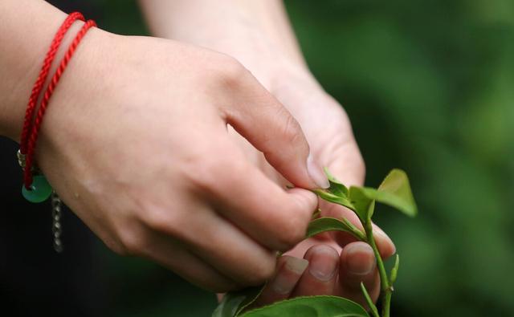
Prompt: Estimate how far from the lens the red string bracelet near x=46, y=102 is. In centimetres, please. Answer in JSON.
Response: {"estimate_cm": 48.6}

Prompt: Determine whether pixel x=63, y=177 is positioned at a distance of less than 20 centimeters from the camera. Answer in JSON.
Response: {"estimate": false}

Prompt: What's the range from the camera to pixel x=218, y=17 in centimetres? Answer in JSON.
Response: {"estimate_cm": 68.6}

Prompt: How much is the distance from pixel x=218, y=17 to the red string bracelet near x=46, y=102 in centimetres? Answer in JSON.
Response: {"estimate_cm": 21.6}

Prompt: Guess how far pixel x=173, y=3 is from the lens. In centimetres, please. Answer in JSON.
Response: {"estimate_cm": 69.5}

